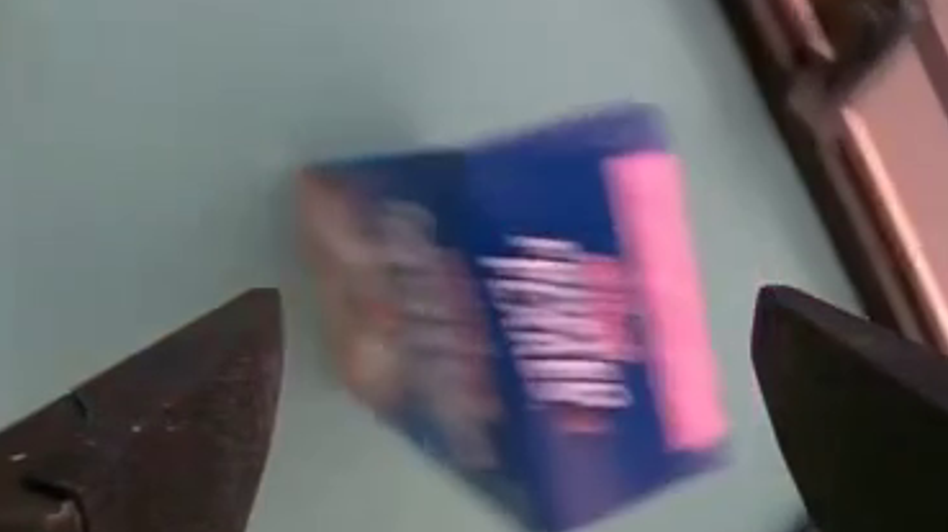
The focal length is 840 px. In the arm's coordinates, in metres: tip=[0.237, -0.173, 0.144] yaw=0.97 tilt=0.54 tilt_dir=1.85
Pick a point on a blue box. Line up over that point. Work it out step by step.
Blue box: at (530, 314)
Going straight down, the gripper lands at: (345, 293)
Error right in the picture ~ 0.012 m
Error up in the picture ~ 0.001 m
Picture right, in the arm's axes = (cos(yaw), sin(yaw)) = (cos(0.97), sin(0.97)) = (0.565, 0.825)
Picture up, in the arm's axes = (-sin(yaw), cos(yaw)) = (-0.825, 0.565)
Move = error right * picture right + error up * picture up = 0.012 * (0.565, 0.825) + 0.001 * (-0.825, 0.565) = (0.006, 0.010) m
Target = tip + move = (0.237, -0.173) + (0.006, 0.010) = (0.243, -0.163) m
Distance to move = sqrt(0.006**2 + 0.010**2) = 0.012 m
Lined up before the move (within 0.02 m)? 0.012 < 0.02, so yes
